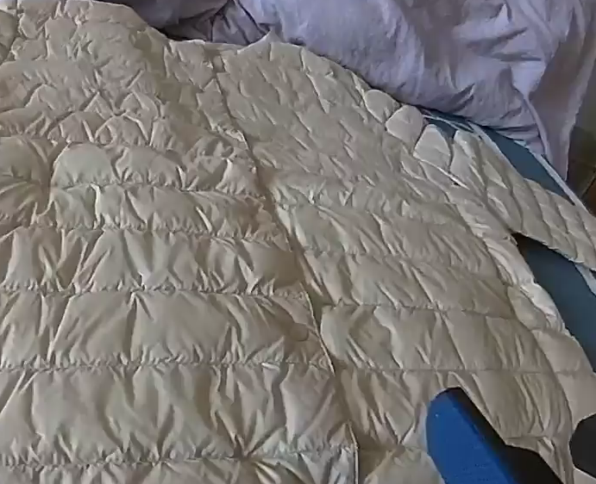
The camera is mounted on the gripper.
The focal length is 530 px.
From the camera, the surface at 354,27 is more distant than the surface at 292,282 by 31.8 centimetres.
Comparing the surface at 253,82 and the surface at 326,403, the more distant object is the surface at 253,82.
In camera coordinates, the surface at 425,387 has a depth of 27.6 centimetres.
